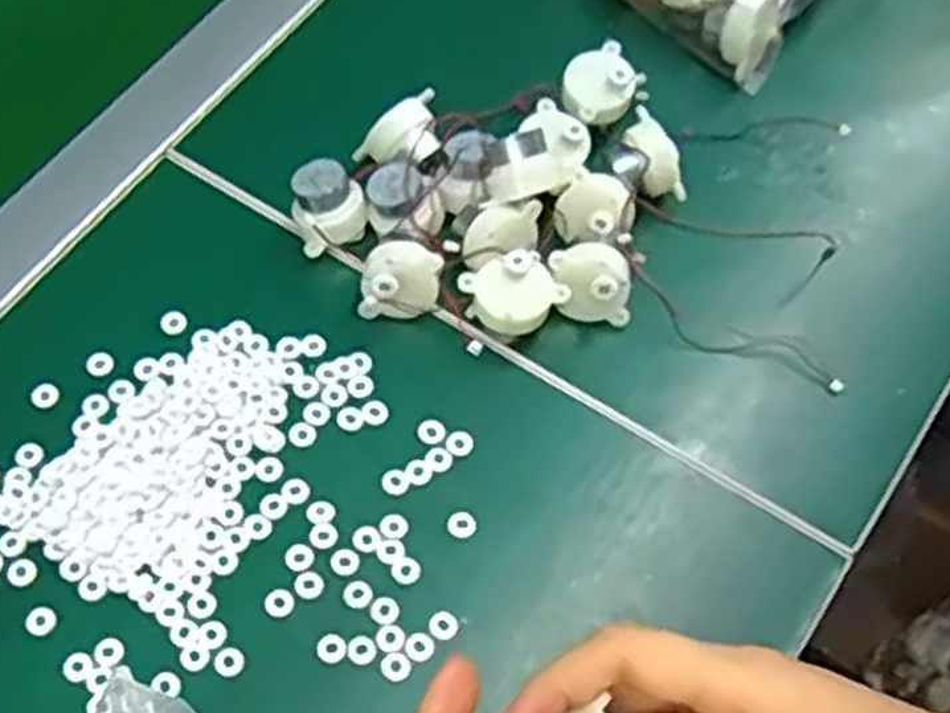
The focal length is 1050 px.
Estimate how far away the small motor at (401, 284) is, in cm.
44.3
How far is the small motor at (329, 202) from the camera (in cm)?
45.9
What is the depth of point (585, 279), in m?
0.429
